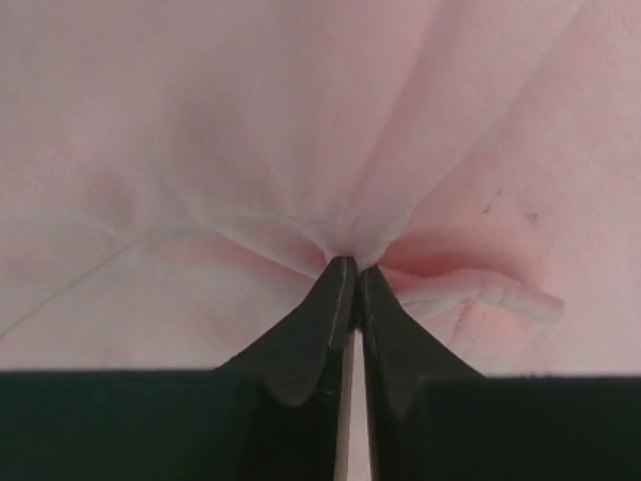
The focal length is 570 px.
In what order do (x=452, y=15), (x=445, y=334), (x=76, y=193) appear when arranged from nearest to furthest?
(x=452, y=15) < (x=76, y=193) < (x=445, y=334)

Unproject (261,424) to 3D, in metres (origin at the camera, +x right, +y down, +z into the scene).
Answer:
(-0.004, 0.012, 0.039)

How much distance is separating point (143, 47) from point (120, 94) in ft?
0.044

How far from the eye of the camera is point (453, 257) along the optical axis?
0.536ft

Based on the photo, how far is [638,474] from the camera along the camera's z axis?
0.029m

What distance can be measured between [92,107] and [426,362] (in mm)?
103

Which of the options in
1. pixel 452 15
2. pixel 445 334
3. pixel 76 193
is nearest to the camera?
pixel 452 15

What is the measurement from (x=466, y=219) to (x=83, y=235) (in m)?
0.106

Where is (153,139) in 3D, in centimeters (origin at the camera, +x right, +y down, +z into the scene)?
(-4.2, -2.5, 14.4)

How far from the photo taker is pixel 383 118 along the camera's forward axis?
139mm

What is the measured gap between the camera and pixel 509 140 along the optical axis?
0.142 m

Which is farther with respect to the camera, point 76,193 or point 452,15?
point 76,193

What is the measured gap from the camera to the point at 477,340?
0.590 feet

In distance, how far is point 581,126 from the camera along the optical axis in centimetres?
13.9

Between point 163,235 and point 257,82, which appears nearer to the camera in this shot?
point 257,82

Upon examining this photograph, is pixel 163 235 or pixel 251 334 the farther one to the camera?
pixel 251 334

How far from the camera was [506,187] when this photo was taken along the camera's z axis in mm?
149

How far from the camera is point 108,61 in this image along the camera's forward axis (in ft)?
0.437

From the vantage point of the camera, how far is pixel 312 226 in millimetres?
157

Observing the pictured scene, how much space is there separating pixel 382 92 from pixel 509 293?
7.3 centimetres

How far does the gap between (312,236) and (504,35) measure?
0.072 metres

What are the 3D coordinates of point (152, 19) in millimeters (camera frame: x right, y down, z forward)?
(-38, -49, 127)

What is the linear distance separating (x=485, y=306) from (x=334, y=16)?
96mm
